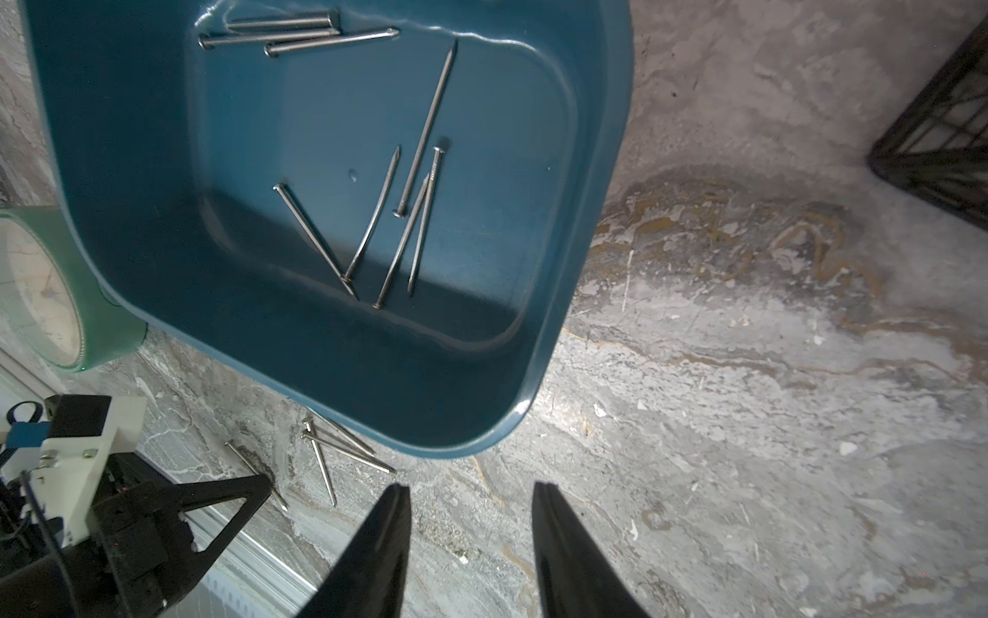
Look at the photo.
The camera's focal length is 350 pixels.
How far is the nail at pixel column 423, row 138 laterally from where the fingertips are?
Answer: Compared with the fingertips, the nail at pixel column 423, row 138 sits off to the side by 2.9 cm to the left.
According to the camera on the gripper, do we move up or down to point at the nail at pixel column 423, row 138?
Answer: For the fingers to point right at the nail at pixel column 423, row 138, the wrist-cam view says move up.
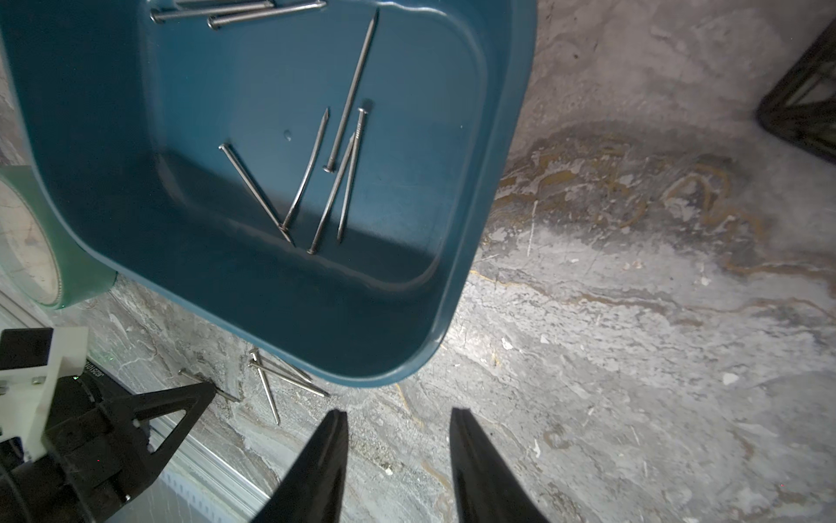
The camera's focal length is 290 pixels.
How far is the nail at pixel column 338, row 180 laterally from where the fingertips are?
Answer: Compared with the fingertips, the nail at pixel column 338, row 180 sits off to the side by 4.6 cm to the left.
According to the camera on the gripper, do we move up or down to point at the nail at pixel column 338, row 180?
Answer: For the fingers to point right at the nail at pixel column 338, row 180, the wrist-cam view says move up.
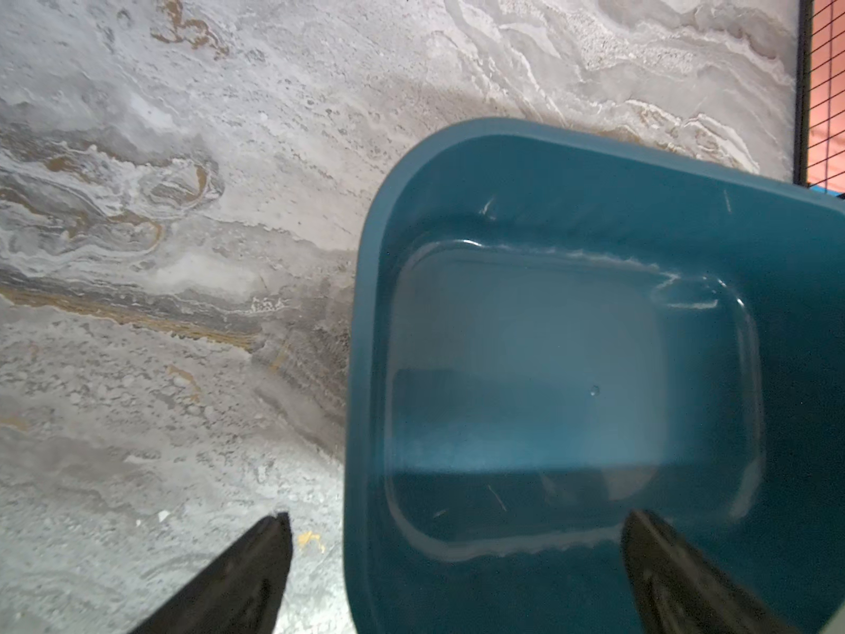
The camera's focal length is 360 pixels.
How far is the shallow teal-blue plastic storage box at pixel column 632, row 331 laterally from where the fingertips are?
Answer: Compared with the fingertips, the shallow teal-blue plastic storage box sits off to the side by 9.3 cm to the right.
